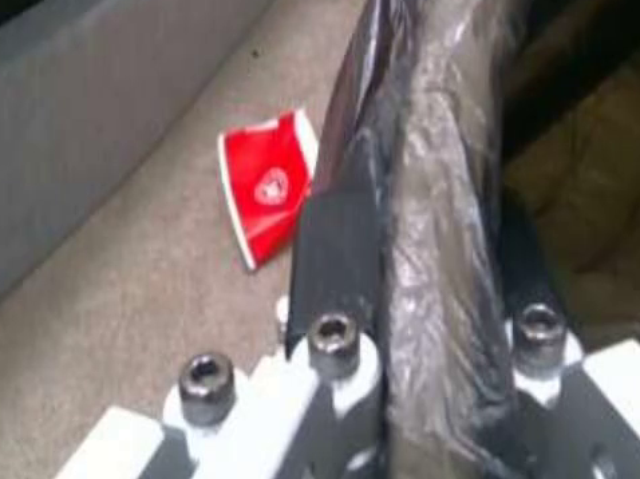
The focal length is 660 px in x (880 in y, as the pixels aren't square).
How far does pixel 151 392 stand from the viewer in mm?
550

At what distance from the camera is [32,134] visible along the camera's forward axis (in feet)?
1.856

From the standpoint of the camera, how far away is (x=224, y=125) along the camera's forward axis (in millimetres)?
778

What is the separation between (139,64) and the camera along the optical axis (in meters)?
0.670

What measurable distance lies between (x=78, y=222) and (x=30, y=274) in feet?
0.198

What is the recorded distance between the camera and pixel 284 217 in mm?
679

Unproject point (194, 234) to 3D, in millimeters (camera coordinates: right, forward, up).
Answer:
(-124, 662, 5)

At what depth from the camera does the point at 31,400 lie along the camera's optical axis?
54.1 cm

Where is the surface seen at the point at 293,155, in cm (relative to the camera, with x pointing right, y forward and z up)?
(-2.8, 72.1, 7.0)

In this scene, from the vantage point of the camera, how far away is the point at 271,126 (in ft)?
2.442

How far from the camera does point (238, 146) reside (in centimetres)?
73.9

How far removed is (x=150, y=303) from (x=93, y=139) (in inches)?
5.40

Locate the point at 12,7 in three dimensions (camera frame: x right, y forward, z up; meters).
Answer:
(-0.247, 0.523, 0.141)

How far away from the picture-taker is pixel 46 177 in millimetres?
598
